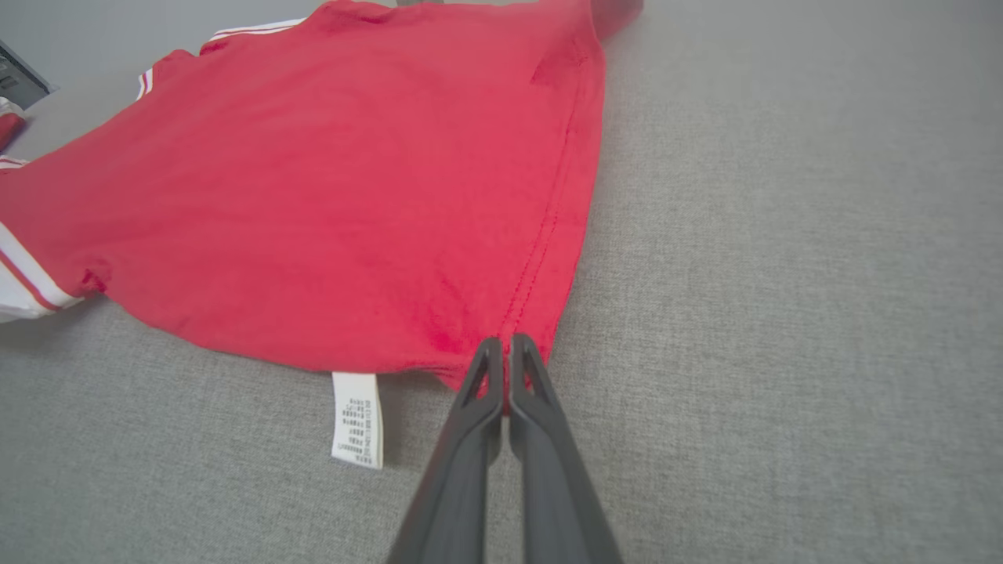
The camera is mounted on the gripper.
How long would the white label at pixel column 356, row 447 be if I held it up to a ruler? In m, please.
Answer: Around 0.030 m.
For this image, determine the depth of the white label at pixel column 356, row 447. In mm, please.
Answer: Around 129 mm.
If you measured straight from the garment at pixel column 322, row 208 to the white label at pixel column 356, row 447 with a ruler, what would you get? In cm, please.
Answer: Around 12.8 cm.
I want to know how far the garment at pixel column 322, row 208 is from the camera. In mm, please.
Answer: Around 198 mm.
